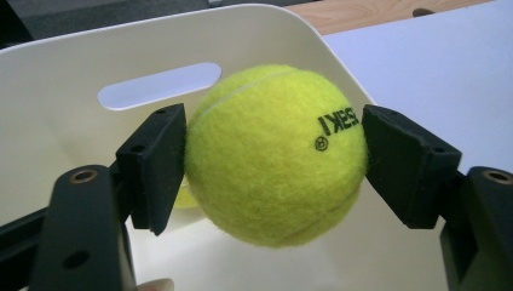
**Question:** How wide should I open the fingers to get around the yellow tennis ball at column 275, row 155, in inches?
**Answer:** 2.7 inches

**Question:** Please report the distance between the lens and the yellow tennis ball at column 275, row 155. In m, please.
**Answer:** 0.084 meters

